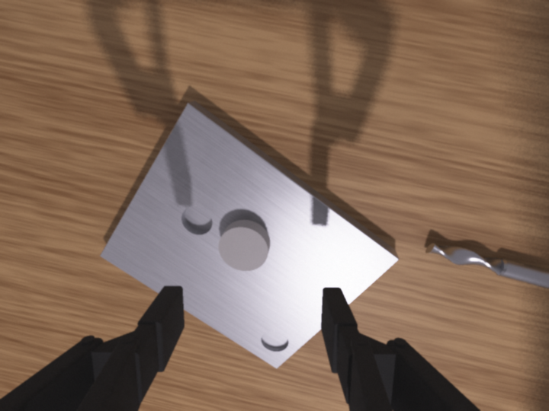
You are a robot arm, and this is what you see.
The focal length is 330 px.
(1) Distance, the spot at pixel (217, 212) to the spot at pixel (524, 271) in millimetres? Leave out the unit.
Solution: 200
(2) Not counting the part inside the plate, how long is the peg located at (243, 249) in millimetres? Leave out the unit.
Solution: 11
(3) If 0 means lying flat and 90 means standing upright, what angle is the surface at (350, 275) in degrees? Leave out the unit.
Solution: 0
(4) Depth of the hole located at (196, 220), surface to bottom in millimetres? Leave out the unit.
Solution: 6
